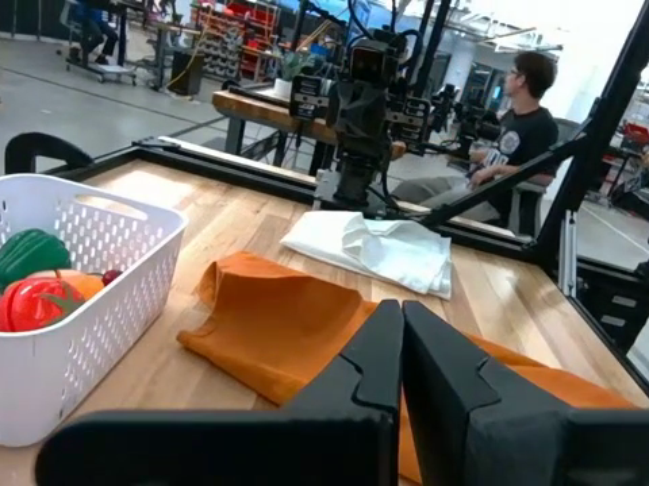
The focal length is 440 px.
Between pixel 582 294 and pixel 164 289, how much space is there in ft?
2.433

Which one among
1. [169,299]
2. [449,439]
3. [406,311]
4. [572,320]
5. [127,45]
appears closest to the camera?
[449,439]

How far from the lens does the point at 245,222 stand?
629mm

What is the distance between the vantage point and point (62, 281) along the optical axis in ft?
1.088

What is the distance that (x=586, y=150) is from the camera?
0.679m

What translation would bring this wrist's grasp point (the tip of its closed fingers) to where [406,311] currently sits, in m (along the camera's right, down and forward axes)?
(-0.003, -0.005, -0.011)

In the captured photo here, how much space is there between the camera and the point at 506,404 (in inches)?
2.23

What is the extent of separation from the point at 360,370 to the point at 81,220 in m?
0.398

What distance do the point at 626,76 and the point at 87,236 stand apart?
0.748 metres

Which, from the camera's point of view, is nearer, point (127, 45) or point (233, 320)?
point (233, 320)

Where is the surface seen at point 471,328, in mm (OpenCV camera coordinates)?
(173, 101, 500)

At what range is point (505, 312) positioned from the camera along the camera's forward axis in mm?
562

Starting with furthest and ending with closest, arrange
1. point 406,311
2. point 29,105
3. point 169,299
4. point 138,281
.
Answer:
point 29,105 > point 169,299 > point 138,281 > point 406,311

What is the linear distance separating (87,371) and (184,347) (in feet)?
0.290

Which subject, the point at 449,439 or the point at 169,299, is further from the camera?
the point at 169,299

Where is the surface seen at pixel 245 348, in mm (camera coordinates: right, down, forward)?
(-63, 86, 362)

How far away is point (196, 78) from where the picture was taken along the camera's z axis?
4.568 metres

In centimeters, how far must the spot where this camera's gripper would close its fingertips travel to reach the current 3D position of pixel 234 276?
27.6

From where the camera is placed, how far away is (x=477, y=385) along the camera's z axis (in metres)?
0.062

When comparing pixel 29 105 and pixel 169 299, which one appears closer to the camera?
pixel 169 299

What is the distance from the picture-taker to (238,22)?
4.217 m

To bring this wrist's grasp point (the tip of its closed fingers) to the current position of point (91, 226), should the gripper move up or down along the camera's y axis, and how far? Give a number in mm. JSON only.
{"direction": "up", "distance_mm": 35}

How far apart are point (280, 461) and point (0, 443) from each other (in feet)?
0.971

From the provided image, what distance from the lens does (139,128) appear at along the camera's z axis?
3.596 meters

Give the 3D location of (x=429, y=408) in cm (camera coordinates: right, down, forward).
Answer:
(1.9, 3.0, 7.6)

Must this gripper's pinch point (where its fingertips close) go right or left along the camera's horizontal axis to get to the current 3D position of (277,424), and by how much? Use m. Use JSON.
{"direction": "left", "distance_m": 0.025}

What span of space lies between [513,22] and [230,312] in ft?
13.878
